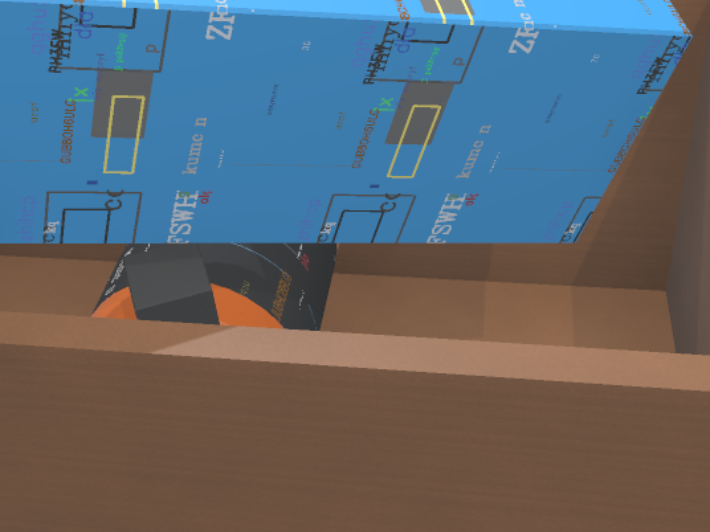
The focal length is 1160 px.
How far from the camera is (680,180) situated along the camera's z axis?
0.403 m

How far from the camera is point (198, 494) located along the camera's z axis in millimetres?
244

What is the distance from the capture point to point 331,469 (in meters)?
0.234

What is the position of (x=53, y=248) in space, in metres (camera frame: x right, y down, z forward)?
(-0.119, -0.007, 0.452)

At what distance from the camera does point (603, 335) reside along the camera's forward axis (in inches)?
16.12

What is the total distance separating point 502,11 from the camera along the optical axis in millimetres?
259

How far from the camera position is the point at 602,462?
0.224 meters

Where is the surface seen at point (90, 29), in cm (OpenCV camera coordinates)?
(-5.3, -4.8, 23.1)

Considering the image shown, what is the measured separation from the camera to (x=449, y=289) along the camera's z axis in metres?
0.433

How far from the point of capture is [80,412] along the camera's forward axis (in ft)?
0.768

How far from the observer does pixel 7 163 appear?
254mm

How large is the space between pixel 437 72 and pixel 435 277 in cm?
18.3

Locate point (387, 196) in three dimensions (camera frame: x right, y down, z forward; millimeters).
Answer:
(8, -17, 290)
